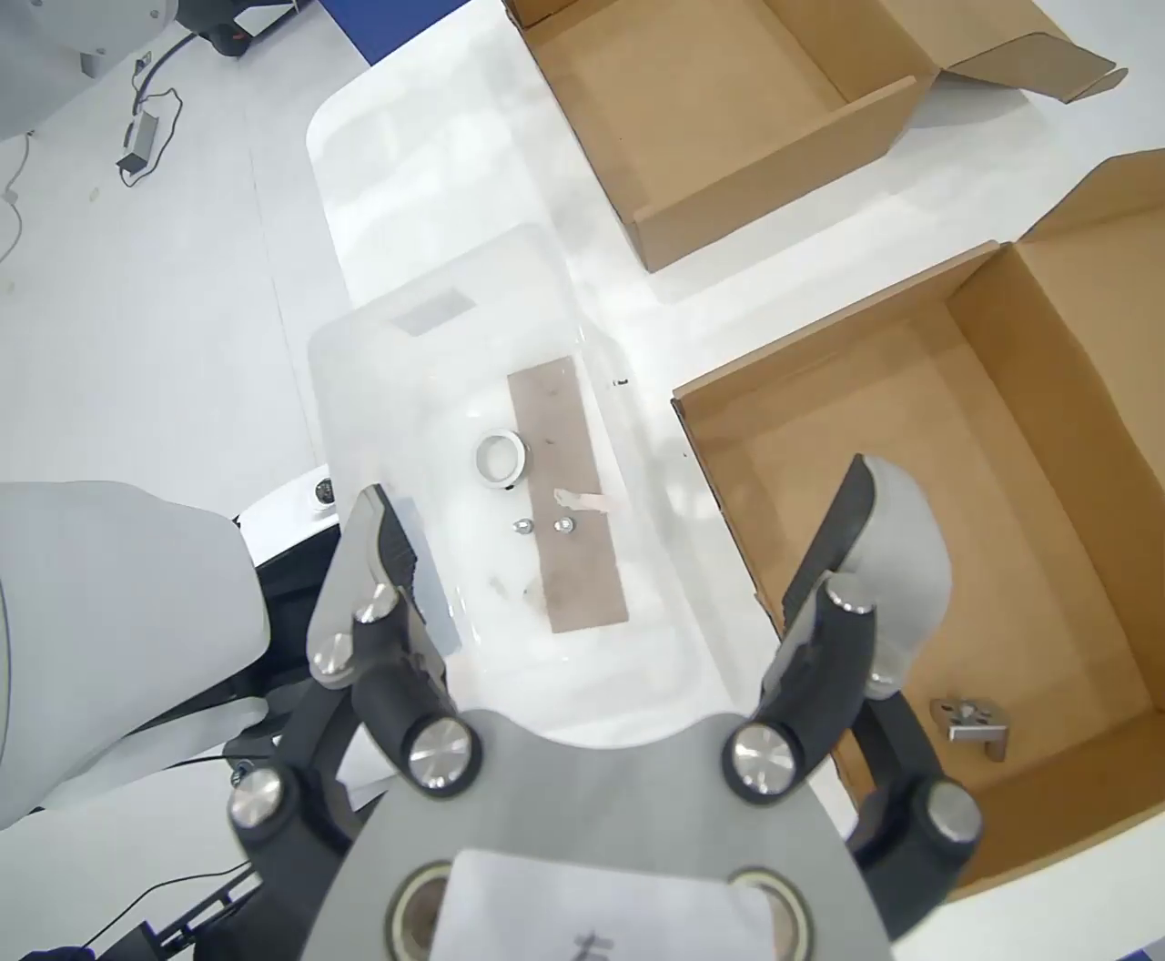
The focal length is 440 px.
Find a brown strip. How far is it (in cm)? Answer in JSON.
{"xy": [580, 575], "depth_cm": 33.9}
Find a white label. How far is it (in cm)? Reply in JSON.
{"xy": [503, 909], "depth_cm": 4.3}
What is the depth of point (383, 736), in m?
0.06
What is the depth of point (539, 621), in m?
0.34
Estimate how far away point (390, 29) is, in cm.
95.9
